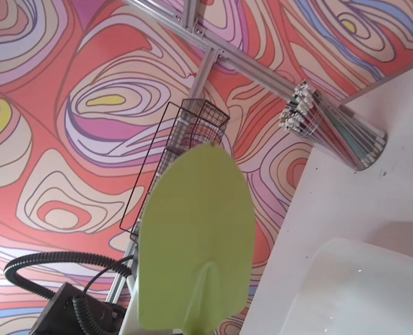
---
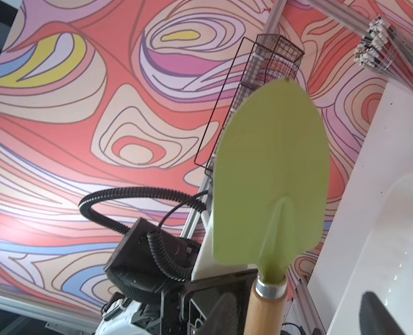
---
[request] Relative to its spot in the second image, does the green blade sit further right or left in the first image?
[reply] left
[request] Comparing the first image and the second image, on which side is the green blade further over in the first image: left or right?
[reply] left
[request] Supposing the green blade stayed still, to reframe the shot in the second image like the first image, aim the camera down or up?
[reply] up
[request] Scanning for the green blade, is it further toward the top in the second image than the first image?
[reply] yes
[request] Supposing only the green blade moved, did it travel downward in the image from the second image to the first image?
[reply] yes
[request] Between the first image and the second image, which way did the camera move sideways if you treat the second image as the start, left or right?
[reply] right
